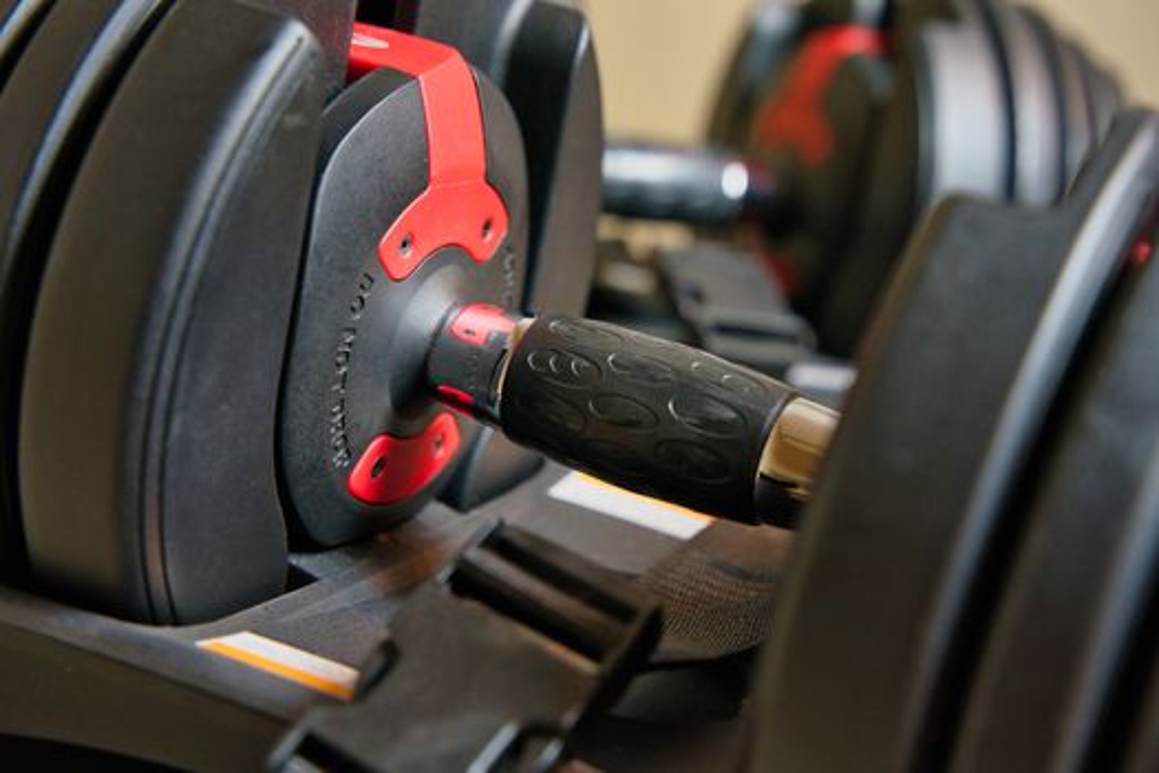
Q: Say how far the red plastic lever at <447, 151> is from the black weight plate at <378, 310>. Measure in millimeters. Number only.
A: 58
Q: Say how far the dimpled rubber grip at <643, 414> is from pixel <153, 62>. Measure in millimeters. Number only.
A: 186
Q: Say how far pixel <881, 575> is from pixel <175, 599>. Measure in millimeters. Number only.
A: 228
Q: Estimate how far from the lens the black weight plate at <378, 310> is. Measure in millimeters. Number only.
A: 647
